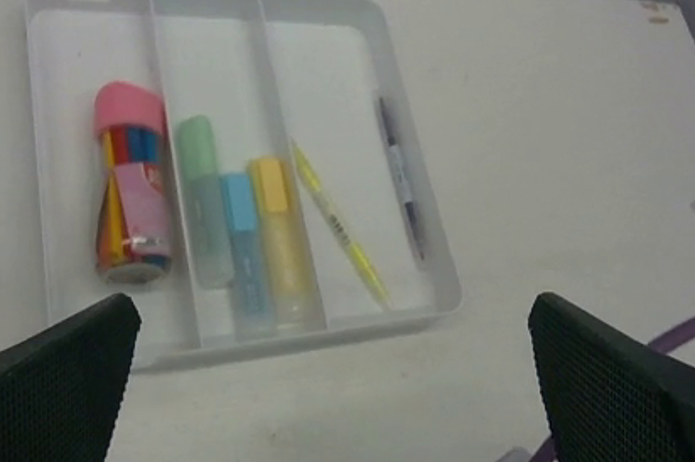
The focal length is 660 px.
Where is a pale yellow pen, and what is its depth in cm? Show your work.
Pixel: (341, 226)
Endpoints: (292, 150), (385, 302)
Size in the image = sqrt((385 - 292)^2 + (302 - 150)^2) = 178 px
Actual size: about 12.9 cm
Distance = focal length * actual size / size in the image = 660 * 12.9 / 178 = 47.8 cm
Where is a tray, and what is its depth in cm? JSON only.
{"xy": [78, 41], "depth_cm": 45.2}
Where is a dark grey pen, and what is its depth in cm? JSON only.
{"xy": [397, 169], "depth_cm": 50.9}
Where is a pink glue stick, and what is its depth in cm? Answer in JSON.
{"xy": [130, 182], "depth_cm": 38.6}
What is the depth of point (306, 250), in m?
0.432
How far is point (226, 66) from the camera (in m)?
0.489
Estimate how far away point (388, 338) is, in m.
0.459
